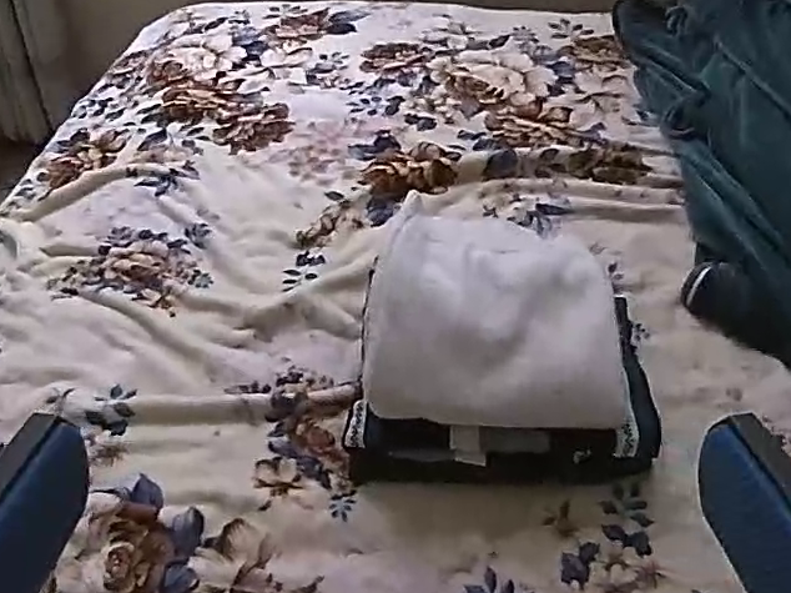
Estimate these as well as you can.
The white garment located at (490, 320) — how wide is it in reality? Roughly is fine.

Roughly 0.25 m.

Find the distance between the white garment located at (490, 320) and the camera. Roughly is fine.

Roughly 0.73 m.

